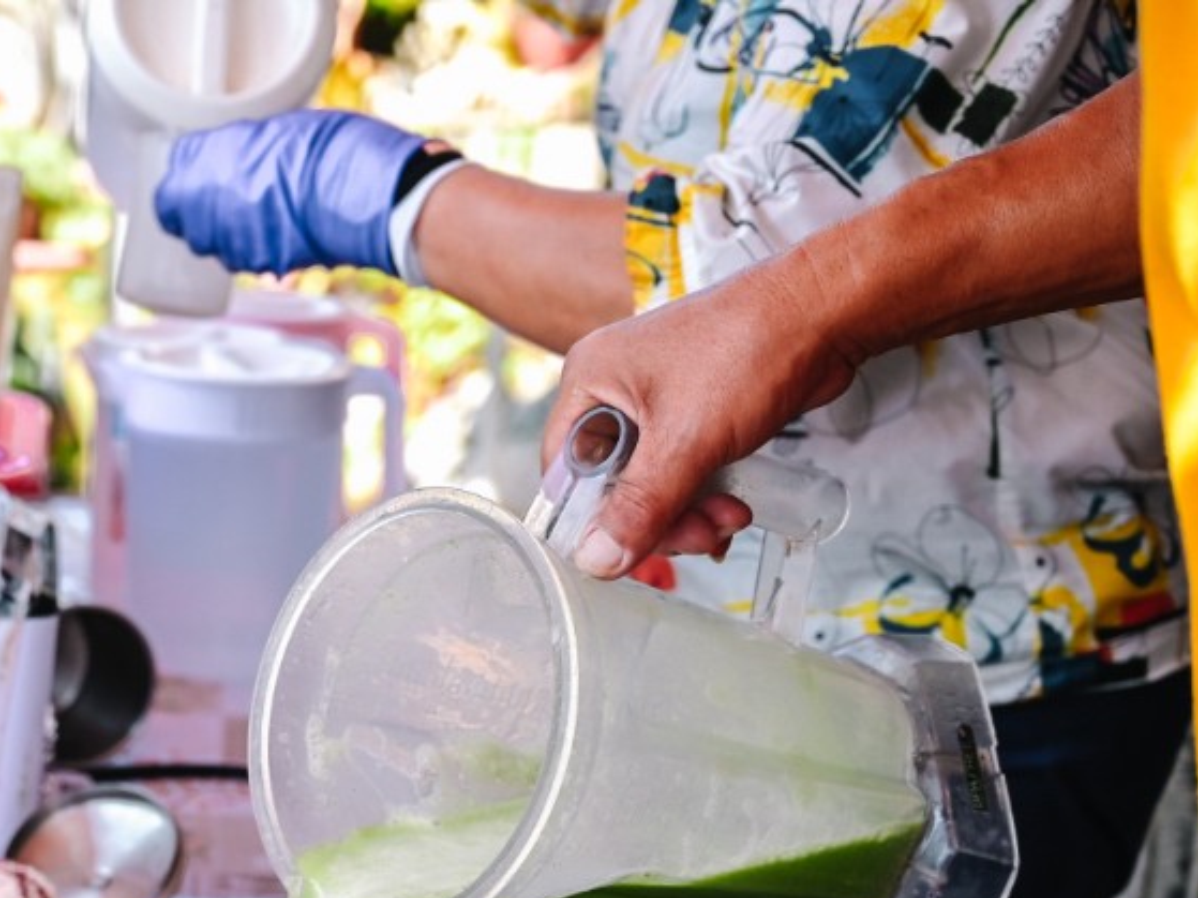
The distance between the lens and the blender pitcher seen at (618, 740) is 1.141 m.
